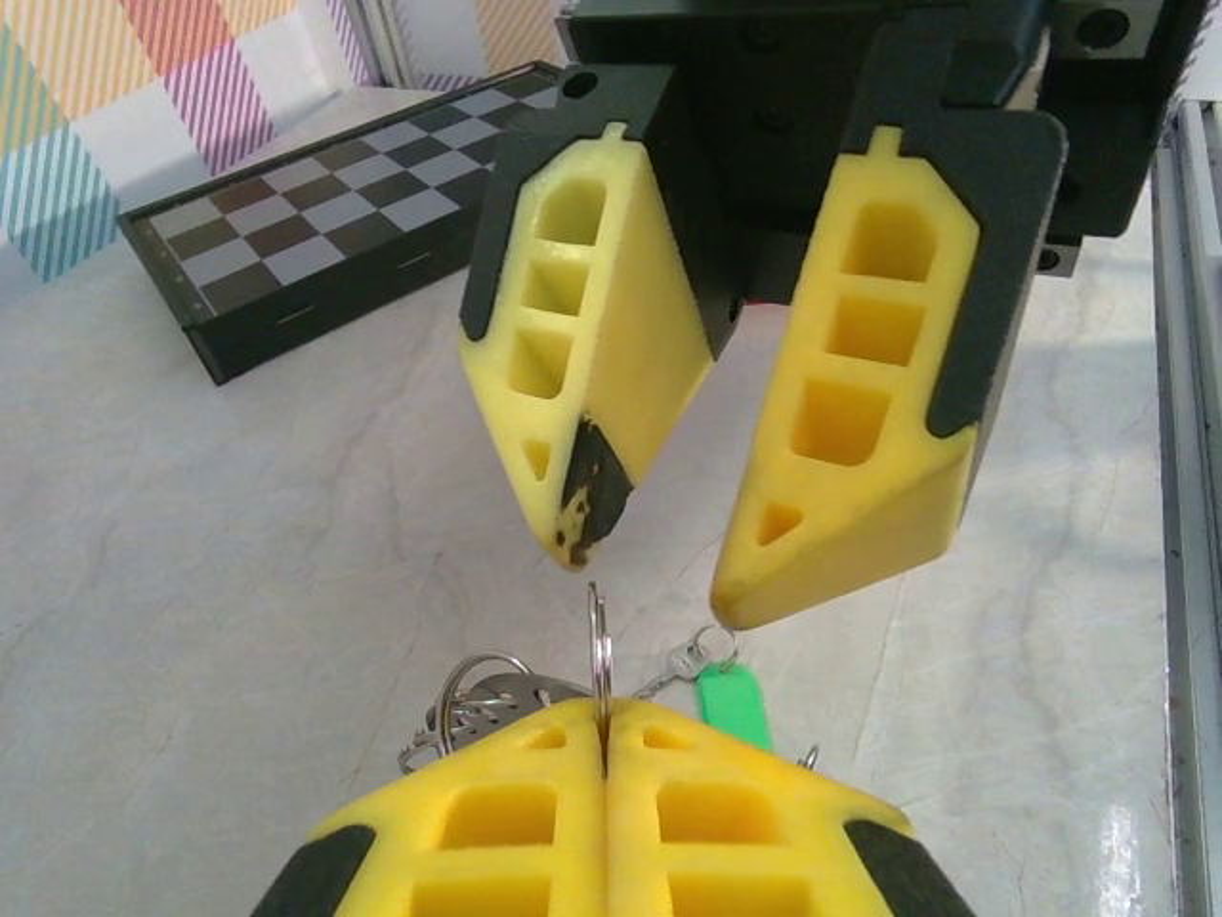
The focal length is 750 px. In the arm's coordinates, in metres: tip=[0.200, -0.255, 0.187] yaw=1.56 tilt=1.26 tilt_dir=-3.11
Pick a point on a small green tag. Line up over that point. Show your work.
Small green tag: pixel (732, 703)
Spot straight below the gripper: below the image
Offset right in the image ≈ 0.028 m
Offset up in the image ≈ 0.091 m
Image right, in the arm's axes = (cos(yaw), sin(yaw)) = (cos(1.56), sin(1.56)) = (0.011, 1.000)
Image up, in the arm's axes = (-sin(yaw), cos(yaw)) = (-1.000, 0.011)
Move = offset right · image right + offset up · image up = 0.028 · (0.011, 1.000) + 0.091 · (-1.000, 0.011) = (-0.091, 0.029) m
Target = tip + move = (0.200, -0.255) + (-0.091, 0.029) = (0.109, -0.226) m
Length of the move = √((-0.091)² + 0.029²) = 0.096 m
Lined up before moving (within 0.02 m)? 0.096 ≥ 0.02, so no
